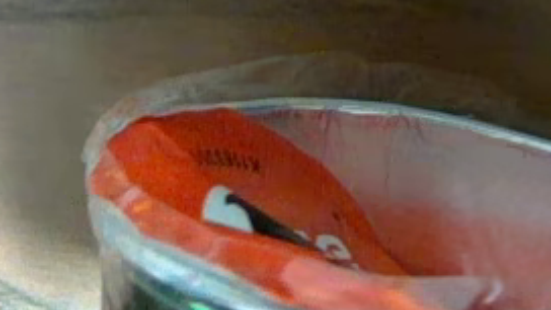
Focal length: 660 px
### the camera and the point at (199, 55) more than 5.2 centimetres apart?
yep

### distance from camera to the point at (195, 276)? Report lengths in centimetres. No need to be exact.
approx. 6 centimetres

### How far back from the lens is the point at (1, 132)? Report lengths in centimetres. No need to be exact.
approx. 11 centimetres

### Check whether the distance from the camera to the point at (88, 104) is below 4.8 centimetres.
nope

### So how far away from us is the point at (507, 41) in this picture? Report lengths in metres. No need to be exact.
approx. 0.10 metres

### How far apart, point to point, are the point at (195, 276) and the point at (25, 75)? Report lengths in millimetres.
approx. 63 millimetres

